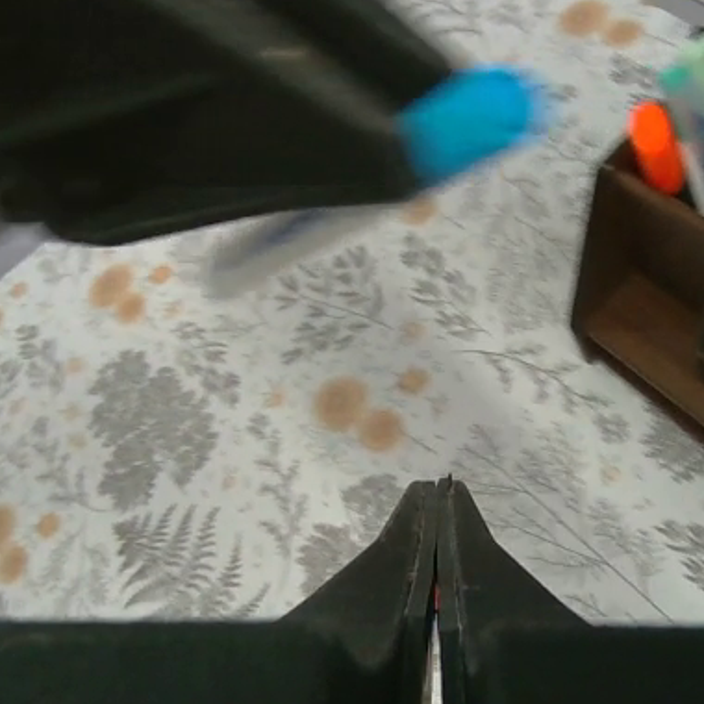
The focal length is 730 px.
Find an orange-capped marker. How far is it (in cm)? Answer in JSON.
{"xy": [653, 134], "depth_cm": 30.9}
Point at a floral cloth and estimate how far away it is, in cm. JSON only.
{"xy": [150, 449], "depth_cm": 54.0}
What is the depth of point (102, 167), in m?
0.142
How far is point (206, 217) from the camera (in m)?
0.134
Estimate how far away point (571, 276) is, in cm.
47.2
